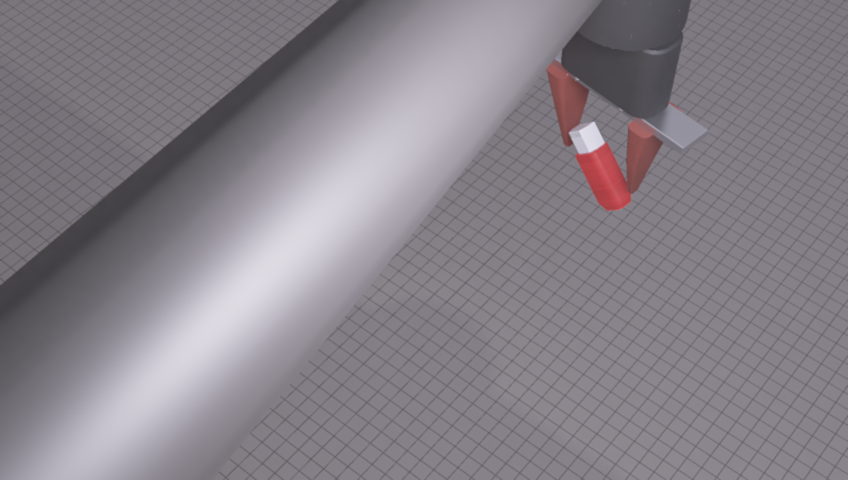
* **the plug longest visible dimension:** 58 millimetres
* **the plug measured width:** 22 millimetres
